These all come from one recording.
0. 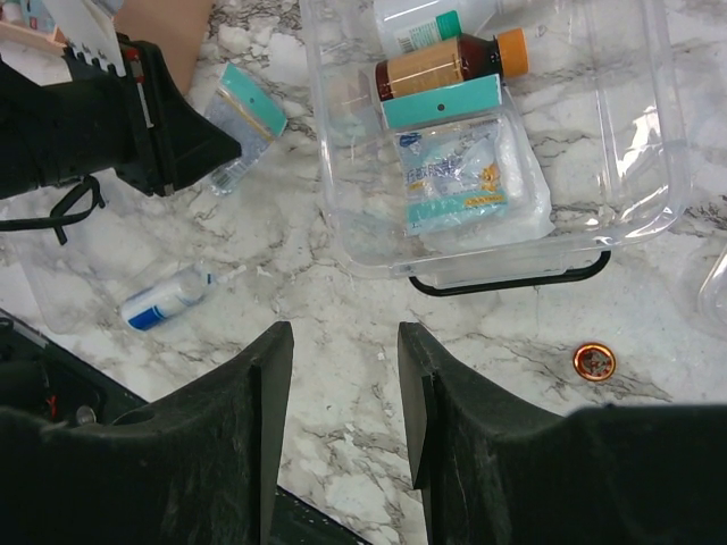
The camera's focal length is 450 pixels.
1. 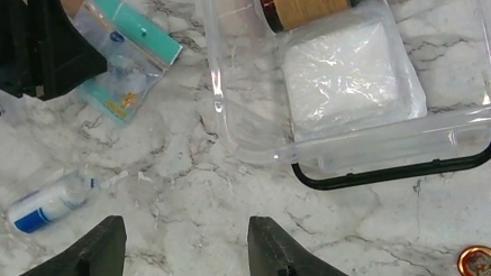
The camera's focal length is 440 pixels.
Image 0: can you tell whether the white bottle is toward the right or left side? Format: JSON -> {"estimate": "left"}
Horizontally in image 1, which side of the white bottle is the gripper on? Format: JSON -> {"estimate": "right"}
